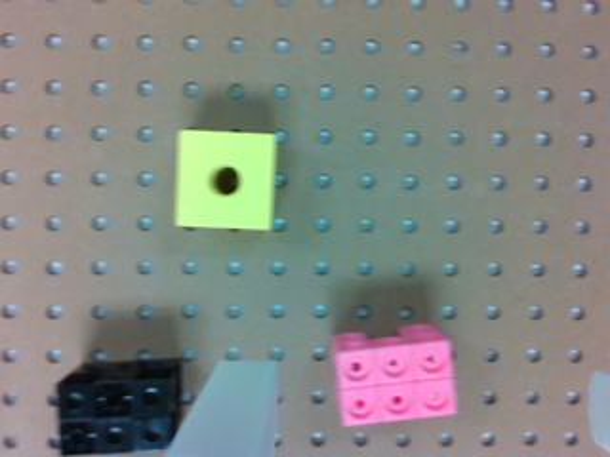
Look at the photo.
Prompt: Checking: how far is pixel (454, 216) from my camera right now? Use centimetres.
Response: around 34.2 centimetres

Prompt: How far off is pixel (561, 23) from whoever took this picture? Use centimetres.
Response: around 33.9 centimetres

Prompt: Looking at this photo, what's the depth of pixel (460, 404)? Use centimetres.
Response: around 34.8 centimetres

Prompt: What's the 3D distance pixel (239, 27) to pixel (189, 402)? Use centimetres.
Response: around 21.8 centimetres

Prompt: How far is pixel (561, 23) located from pixel (357, 404)? Use centimetres.
Response: around 24.4 centimetres

Prompt: Checking: how far is pixel (532, 202) from pixel (460, 404)? Use centimetres.
Response: around 12.6 centimetres

Prompt: What depth does the camera see pixel (357, 404) at? Use centimetres.
Response: around 30.6 centimetres

